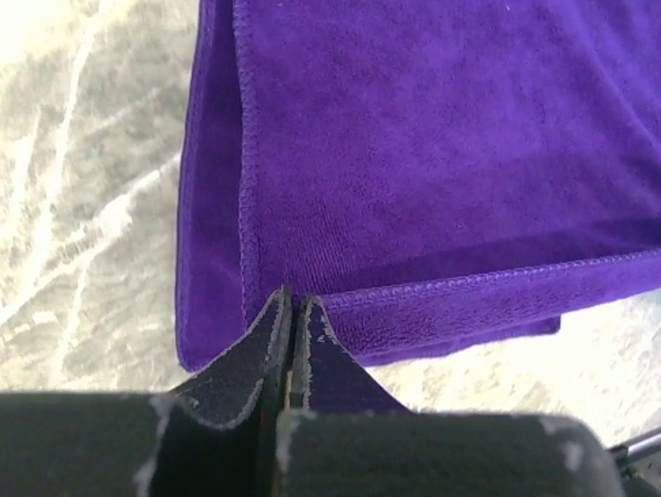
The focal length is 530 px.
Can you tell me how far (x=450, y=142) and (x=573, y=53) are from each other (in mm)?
93

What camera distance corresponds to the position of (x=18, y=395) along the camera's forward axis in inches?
1.37

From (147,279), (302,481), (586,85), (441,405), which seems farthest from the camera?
(441,405)

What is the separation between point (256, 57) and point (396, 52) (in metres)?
0.07

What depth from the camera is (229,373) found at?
0.09 m

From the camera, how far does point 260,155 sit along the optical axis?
229mm

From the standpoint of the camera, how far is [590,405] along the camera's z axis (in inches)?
18.98

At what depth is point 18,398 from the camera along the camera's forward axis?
3.4cm

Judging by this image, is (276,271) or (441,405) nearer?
(276,271)

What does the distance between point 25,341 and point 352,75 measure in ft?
0.61

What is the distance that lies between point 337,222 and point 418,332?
0.08 m

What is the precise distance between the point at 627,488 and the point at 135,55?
1.870 feet

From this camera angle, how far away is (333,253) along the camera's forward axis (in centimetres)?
23.8

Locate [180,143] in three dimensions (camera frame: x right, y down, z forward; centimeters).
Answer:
(-6.7, -4.7, 23.5)

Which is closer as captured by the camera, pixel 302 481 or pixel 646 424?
pixel 302 481

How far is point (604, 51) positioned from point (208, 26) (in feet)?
0.73

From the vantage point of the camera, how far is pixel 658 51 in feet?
1.06

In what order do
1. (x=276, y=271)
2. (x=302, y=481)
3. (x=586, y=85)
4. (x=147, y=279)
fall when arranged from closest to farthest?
(x=302, y=481) → (x=276, y=271) → (x=147, y=279) → (x=586, y=85)

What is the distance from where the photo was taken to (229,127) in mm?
228

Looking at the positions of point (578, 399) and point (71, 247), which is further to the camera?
point (578, 399)

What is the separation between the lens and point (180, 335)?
0.26 metres

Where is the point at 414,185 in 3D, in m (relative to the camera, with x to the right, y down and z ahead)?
(0.040, -0.030, 0.257)

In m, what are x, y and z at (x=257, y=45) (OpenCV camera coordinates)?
(-0.030, -0.085, 0.221)
